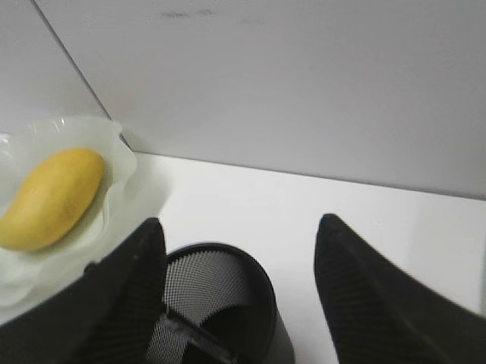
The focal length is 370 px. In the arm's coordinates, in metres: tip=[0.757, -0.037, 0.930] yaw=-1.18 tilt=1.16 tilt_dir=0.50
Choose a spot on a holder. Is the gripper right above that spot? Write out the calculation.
Holder: at (221, 304)
Spot straight below the gripper: (276, 320)
Offset right in the picture ≈ -0.046 m
Offset up in the picture ≈ 0.036 m
Picture right, in the arm's axes = (cos(yaw), sin(yaw)) = (cos(-1.18), sin(-1.18)) = (0.381, -0.925)
Picture up, in the arm's axes = (-sin(yaw), cos(yaw)) = (0.925, 0.381)
Move = offset right × picture right + offset up × picture up = -0.046 × (0.381, -0.925) + 0.036 × (0.925, 0.381) = (0.016, 0.056) m
New position = tip + move = (0.757, -0.037) + (0.016, 0.056) = (0.773, 0.019) m
Length of the move = √(0.016² + 0.056²) = 0.058 m
Lined up (within 0.02 m)? 0.058 ≥ 0.02, so no
